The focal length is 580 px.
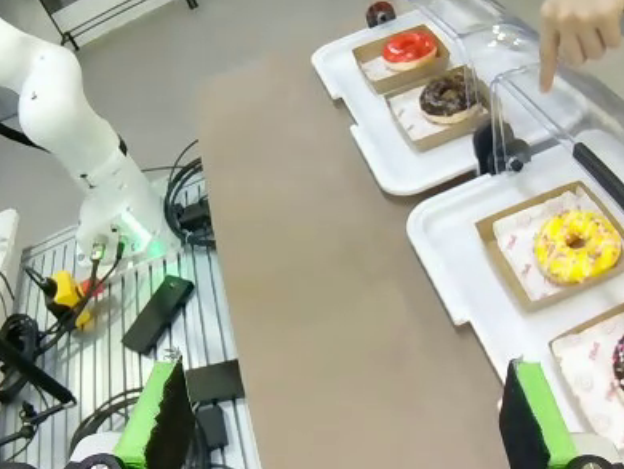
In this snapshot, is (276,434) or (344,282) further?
(344,282)

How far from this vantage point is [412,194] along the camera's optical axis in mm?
732

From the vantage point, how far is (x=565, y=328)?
0.546 metres

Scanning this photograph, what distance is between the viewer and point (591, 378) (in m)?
0.500

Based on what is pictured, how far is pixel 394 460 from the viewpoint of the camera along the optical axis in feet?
1.725

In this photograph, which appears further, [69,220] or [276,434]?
[69,220]

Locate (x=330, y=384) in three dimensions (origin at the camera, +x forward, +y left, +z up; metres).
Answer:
(0.607, -0.019, -0.161)

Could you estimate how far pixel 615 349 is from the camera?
0.491 m

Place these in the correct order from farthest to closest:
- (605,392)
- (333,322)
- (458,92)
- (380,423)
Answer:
(458,92) → (333,322) → (380,423) → (605,392)

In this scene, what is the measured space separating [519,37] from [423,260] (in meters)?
0.307

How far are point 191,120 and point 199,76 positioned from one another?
44.0 centimetres

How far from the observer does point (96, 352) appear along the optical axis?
94.6 centimetres

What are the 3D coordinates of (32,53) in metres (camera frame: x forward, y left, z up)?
(0.846, 0.460, 0.292)

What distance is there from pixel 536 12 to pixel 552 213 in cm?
239.5

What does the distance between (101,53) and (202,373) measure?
3.740m

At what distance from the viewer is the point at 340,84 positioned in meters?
0.952

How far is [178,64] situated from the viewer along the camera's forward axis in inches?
130.29

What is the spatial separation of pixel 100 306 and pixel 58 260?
0.209 meters

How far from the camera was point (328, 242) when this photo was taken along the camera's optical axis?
2.445 feet

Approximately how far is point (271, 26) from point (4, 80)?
102.64 inches

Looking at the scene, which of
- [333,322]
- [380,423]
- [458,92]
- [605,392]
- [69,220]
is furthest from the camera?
[69,220]

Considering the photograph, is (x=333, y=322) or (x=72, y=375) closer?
(x=333, y=322)

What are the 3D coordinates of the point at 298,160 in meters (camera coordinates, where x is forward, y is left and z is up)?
(0.877, 0.021, 0.112)
